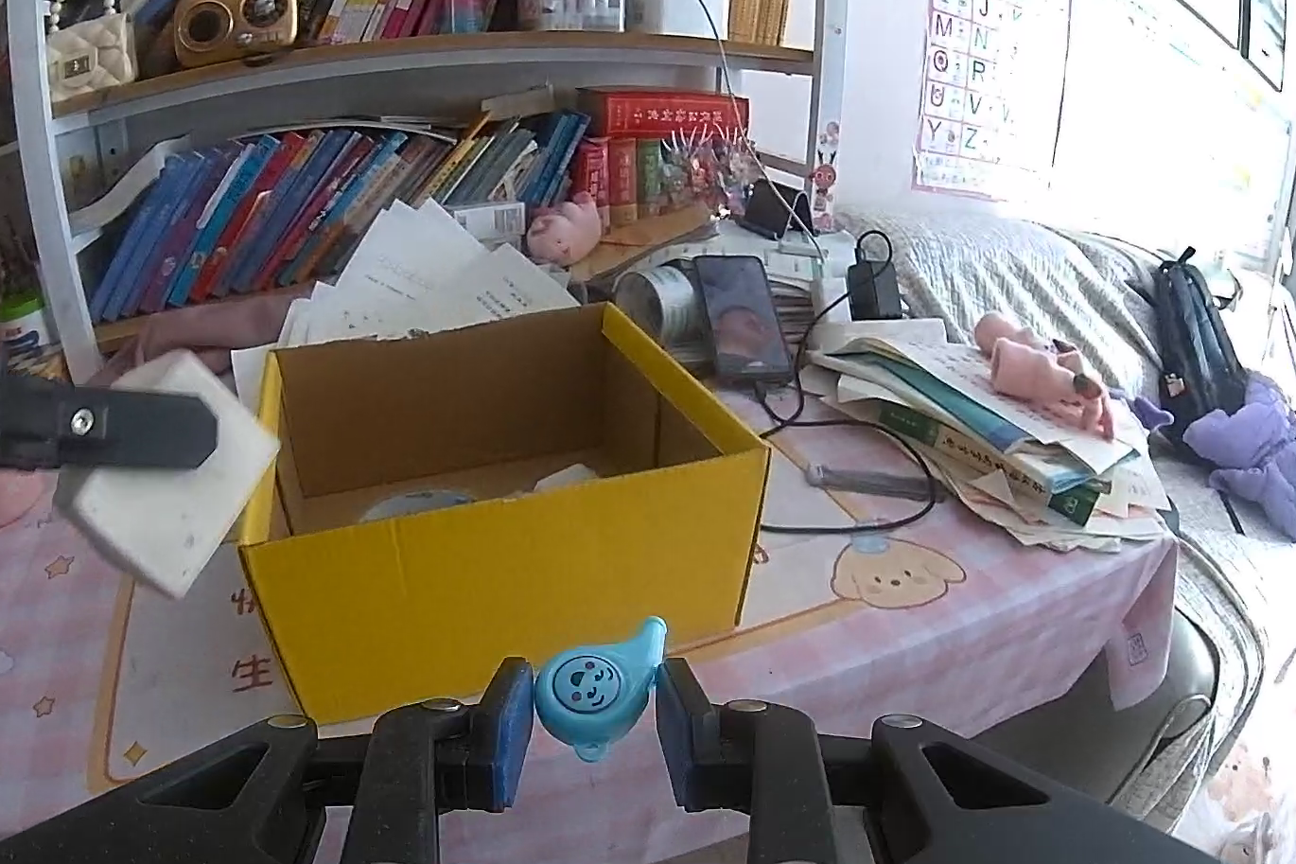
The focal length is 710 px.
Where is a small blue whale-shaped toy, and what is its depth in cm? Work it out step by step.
Position in the image: (589, 690)
Edge pixels: (576, 647), (642, 713)
Size in pixels = sqrt((642 - 576)^2 + (713 - 647)^2) = 93 px
Real size ≈ 1.7 cm
Depth = focal length * real size / size in pixels = 710 * 1.7 / 93 = 13.0 cm
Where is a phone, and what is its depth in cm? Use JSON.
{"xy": [746, 340], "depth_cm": 64.5}
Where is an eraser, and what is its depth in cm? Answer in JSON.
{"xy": [158, 523], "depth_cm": 15.1}
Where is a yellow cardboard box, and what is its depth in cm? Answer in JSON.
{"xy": [384, 613], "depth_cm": 29.9}
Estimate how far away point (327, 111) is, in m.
0.810
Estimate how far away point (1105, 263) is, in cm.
122.1
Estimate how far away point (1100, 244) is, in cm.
124.8
